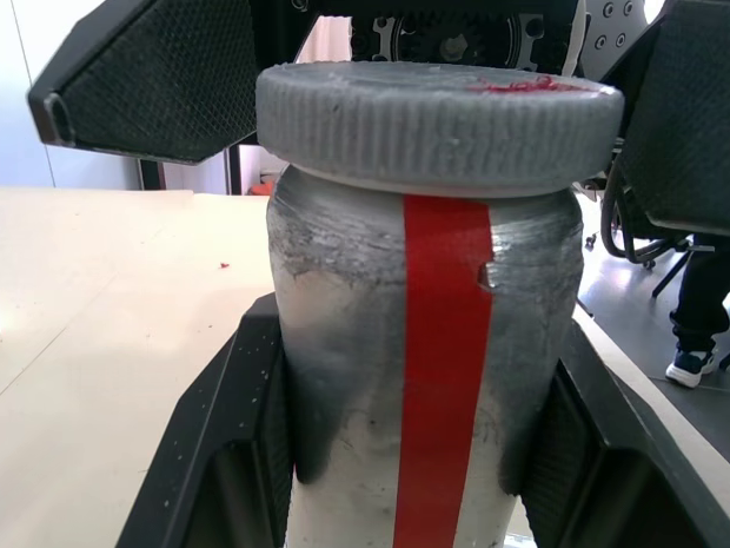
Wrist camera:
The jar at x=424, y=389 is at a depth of 6.1cm.
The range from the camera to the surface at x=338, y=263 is 5.8cm.
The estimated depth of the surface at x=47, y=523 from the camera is 19.6cm.
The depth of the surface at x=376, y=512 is 7.1cm.
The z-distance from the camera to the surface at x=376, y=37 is 11.1cm.
